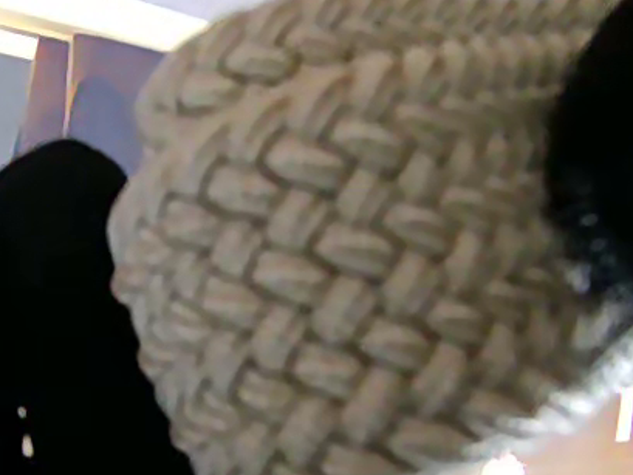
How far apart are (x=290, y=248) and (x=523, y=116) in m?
0.024

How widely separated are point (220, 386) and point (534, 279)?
0.096 ft

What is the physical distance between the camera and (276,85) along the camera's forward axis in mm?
79

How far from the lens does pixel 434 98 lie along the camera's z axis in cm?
8.0

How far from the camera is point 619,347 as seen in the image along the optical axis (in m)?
0.084

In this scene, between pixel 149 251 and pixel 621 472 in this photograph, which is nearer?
pixel 149 251

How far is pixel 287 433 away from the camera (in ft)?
0.255

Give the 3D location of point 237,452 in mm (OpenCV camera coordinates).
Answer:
(-8, 21, 80)

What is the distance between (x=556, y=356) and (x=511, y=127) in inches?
0.82

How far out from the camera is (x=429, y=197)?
0.078m

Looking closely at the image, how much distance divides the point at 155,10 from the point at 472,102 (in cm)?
36.0

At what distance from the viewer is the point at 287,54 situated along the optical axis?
0.260 ft

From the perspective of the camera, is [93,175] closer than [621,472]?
Yes

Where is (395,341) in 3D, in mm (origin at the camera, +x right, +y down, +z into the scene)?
(6, 9, 76)

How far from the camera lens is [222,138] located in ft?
0.255

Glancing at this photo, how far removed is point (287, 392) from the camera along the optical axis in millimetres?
78

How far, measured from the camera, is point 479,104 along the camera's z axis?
3.21 inches

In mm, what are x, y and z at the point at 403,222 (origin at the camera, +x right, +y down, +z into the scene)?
(7, -1, 77)

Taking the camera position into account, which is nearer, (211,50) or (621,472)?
(211,50)
